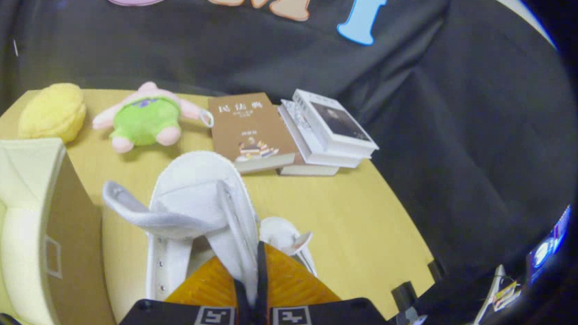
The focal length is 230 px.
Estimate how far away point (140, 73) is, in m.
0.722
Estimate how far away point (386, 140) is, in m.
1.006
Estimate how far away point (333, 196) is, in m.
0.504
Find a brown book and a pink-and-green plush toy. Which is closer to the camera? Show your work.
Brown book: at (252, 137), depth: about 48.5 cm
Pink-and-green plush toy: at (144, 117), depth: about 37.8 cm
Depths: 37.8 < 48.5
Answer: pink-and-green plush toy
